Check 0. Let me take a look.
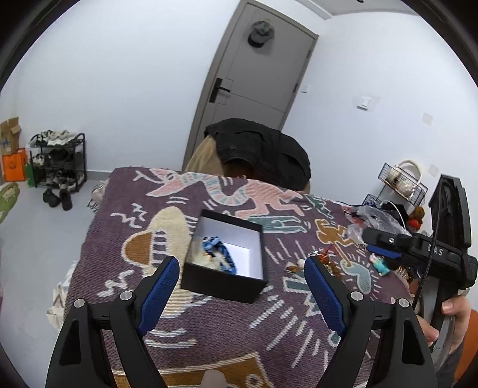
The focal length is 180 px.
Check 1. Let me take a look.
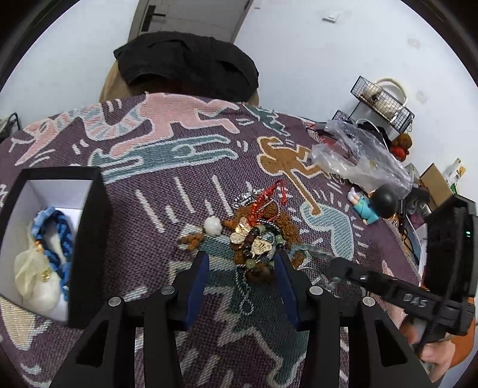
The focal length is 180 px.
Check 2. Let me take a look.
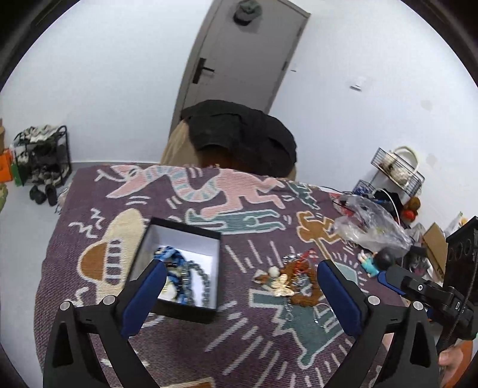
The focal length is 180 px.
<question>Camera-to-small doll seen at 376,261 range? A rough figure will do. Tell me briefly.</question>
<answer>Approximately 35 centimetres.</answer>
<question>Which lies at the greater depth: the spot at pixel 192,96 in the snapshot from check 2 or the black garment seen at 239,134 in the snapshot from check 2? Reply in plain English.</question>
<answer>The spot at pixel 192,96 in the snapshot from check 2, I'd say.</answer>
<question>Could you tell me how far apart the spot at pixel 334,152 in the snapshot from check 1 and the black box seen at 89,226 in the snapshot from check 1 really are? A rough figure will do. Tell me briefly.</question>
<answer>approx 43 centimetres</answer>
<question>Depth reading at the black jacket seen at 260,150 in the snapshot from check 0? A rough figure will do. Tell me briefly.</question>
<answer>71 centimetres from the camera.</answer>
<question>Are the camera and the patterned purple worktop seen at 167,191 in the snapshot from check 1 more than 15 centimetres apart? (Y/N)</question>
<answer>Y</answer>
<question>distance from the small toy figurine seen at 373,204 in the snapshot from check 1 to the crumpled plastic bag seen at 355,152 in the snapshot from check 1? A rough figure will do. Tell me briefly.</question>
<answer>roughly 15 centimetres</answer>
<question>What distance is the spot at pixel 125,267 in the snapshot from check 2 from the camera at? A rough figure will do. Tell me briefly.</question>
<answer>21 centimetres or so.</answer>
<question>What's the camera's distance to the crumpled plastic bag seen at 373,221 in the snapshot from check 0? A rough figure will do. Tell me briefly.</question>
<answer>About 51 centimetres from the camera.</answer>
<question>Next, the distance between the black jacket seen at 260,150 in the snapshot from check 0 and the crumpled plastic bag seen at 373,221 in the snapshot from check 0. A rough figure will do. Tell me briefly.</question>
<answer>Looks like 51 centimetres.</answer>
